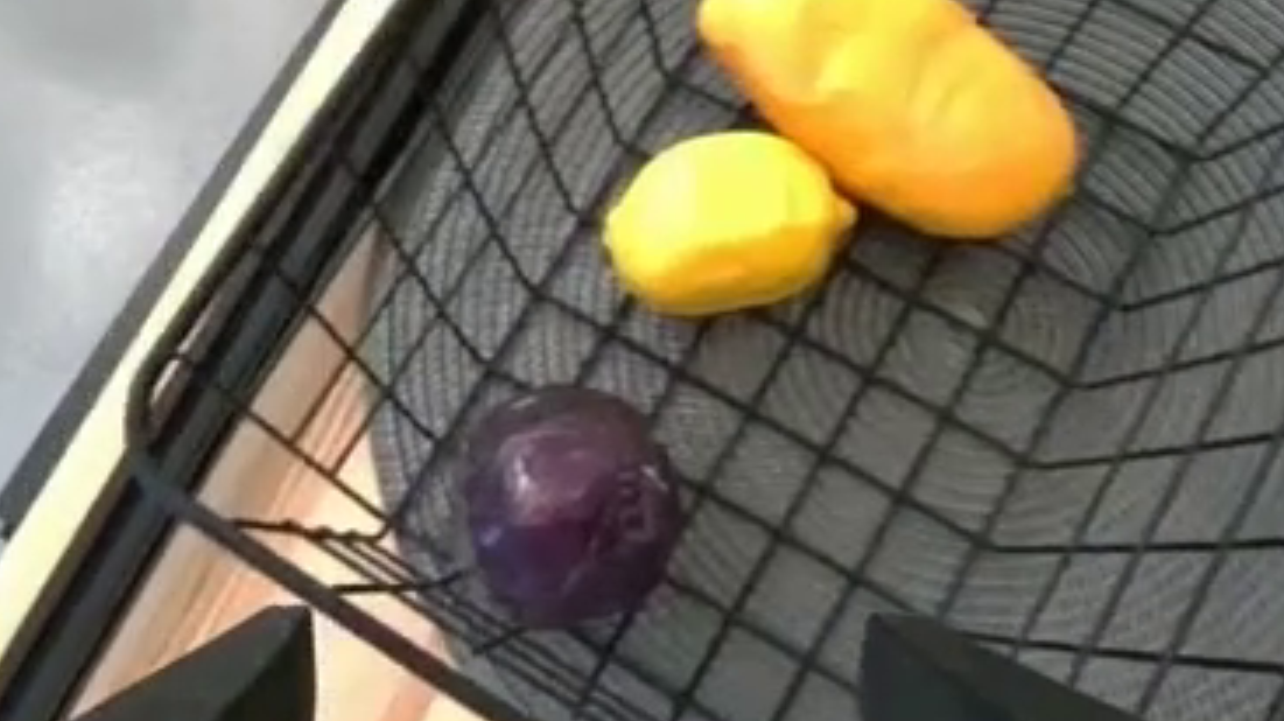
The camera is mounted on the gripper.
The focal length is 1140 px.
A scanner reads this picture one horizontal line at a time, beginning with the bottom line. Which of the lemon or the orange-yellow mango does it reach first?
The lemon
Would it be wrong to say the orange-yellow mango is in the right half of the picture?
No
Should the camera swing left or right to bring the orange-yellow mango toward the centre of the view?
Right
